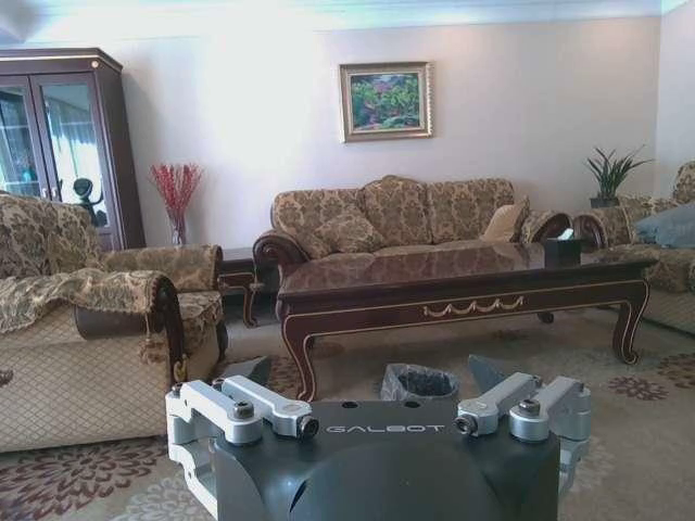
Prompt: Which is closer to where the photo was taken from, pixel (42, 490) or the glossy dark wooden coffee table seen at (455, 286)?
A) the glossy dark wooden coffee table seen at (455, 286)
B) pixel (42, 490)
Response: B)

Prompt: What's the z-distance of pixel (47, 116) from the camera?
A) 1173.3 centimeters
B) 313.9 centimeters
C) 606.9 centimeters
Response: B)

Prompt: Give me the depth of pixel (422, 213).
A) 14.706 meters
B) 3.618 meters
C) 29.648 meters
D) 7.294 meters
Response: B)

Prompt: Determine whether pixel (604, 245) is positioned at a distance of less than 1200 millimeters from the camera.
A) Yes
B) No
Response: B)

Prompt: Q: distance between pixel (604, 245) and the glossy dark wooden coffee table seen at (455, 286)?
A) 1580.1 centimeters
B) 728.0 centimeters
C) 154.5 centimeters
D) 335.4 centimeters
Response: C)

